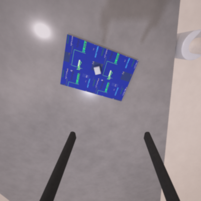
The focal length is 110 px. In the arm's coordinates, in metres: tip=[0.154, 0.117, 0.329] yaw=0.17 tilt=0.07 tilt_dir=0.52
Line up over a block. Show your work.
Block: pixel (97, 70)
Going straight down, the gripper lands at: (105, 80)
Error right in the picture ≈ -0.026 m
Error up in the picture ≈ 0.040 m
Picture right, in the arm's axes = (cos(yaw), sin(yaw)) = (cos(0.17), sin(0.17)) = (0.986, 0.169)
Picture up, in the arm's axes = (-sin(yaw), cos(yaw)) = (-0.169, 0.986)
Move = error right × picture right + error up × picture up = -0.026 × (0.986, 0.169) + 0.040 × (-0.169, 0.986) = (-0.032, 0.035) m
Goal = tip + move = (0.154, 0.117) + (-0.032, 0.035) = (0.122, 0.152) m
Length of the move = √((-0.032)² + 0.035²) = 0.047 m
Lined up to begin with (within 0.02 m)? 0.047 ≥ 0.02, so no
